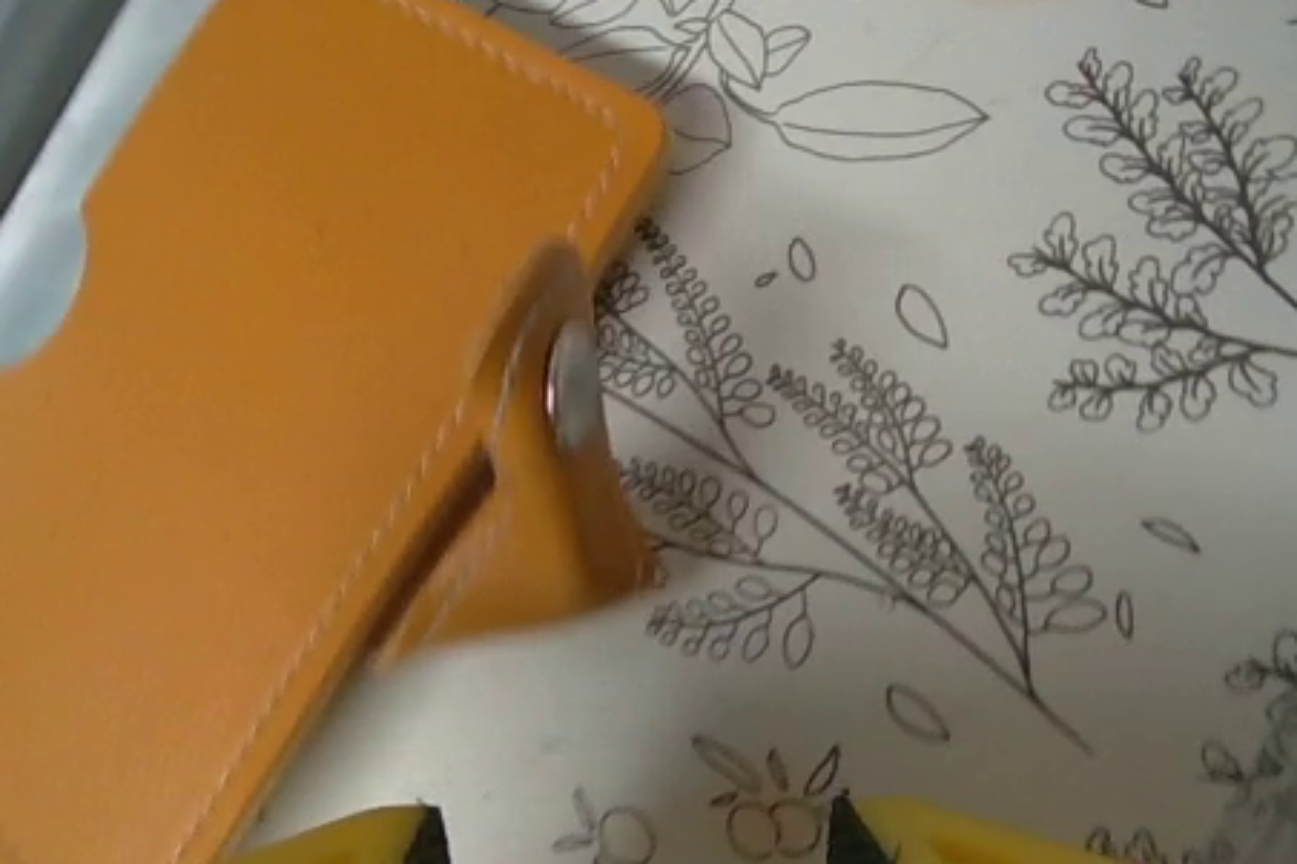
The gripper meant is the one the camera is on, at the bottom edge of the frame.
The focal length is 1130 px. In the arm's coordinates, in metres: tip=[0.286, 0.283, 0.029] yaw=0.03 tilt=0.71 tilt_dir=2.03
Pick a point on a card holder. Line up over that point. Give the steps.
Card holder: pixel (296, 443)
Going straight down, the gripper lands at: (693, 827)
Gap right in the image ≈ -0.036 m
Gap up in the image ≈ 0.038 m
Image right, in the arm's axes = (cos(yaw), sin(yaw)) = (cos(0.03), sin(0.03)) = (1.000, 0.030)
Image up, in the arm's axes = (-sin(yaw), cos(yaw)) = (-0.030, 1.000)
Move = gap right × image right + gap up × image up = -0.036 × (1.000, 0.030) + 0.038 × (-0.030, 1.000) = (-0.037, 0.037) m
Goal = tip + move = (0.286, 0.283) + (-0.037, 0.037) = (0.249, 0.320) m
Length of the move = √((-0.037)² + 0.037²) = 0.052 m
Lined up before the move (within 0.02 m)? 0.052 ≥ 0.02, so no
